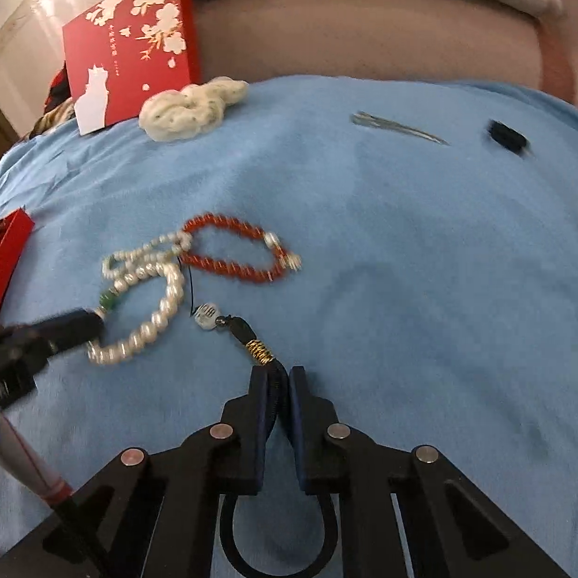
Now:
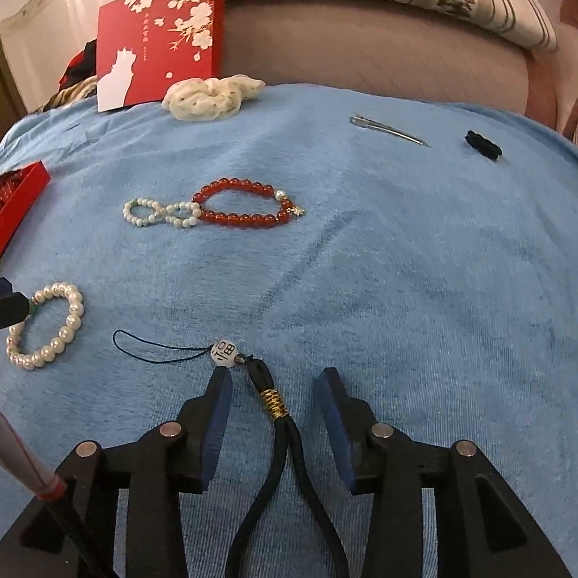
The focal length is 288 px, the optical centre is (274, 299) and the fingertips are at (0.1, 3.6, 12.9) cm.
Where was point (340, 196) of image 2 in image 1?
[345, 236]
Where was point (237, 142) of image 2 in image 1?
[219, 168]
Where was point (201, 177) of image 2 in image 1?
[182, 219]
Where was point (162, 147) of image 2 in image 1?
[138, 182]
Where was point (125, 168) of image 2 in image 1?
[101, 214]
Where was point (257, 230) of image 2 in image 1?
[250, 290]
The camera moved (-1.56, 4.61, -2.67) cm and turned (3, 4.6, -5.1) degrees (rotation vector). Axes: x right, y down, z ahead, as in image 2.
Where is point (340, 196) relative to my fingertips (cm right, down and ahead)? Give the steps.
Match in image 1: (345, 236)
Lens distortion: too large to triangulate
Depth ≈ 18.1 cm
Right of the camera ≈ 4.5 cm
Down from the camera ≈ -6.9 cm
From the fingertips = (right, down, depth) - fingertips = (4.5, -6.9, 18.1) - (0.1, 3.6, 12.9) = (4.4, -10.5, 5.2) cm
Is that point where the fingertips would close? no
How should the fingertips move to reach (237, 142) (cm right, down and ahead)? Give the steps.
Match in image 1: (219, 168)
Lens distortion: too large to triangulate
Depth ≈ 22.8 cm
Right of the camera ≈ -3.3 cm
Down from the camera ≈ -13.9 cm
From the fingertips = (right, down, depth) - fingertips = (-3.3, -13.9, 22.8) - (0.1, 3.6, 12.9) = (-3.4, -17.5, 9.9) cm
Is that point where the fingertips would close? no
